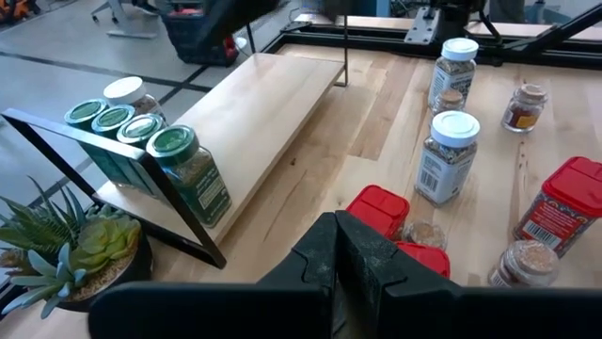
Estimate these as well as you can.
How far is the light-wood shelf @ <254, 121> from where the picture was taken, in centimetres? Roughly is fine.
46cm
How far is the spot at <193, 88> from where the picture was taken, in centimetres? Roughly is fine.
253cm
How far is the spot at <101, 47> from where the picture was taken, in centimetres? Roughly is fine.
346cm
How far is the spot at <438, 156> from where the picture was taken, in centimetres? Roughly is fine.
32cm
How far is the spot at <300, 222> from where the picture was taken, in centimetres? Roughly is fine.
38cm
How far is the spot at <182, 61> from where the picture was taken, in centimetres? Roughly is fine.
293cm
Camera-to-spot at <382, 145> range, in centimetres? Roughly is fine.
46cm
